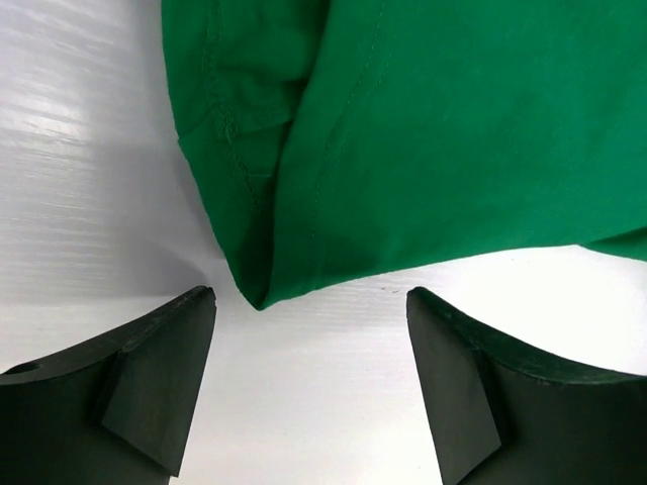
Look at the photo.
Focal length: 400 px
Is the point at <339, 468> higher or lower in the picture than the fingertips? lower
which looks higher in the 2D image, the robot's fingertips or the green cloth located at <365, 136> the green cloth located at <365, 136>
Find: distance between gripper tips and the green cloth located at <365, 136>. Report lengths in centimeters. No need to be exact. roughly 6 centimeters
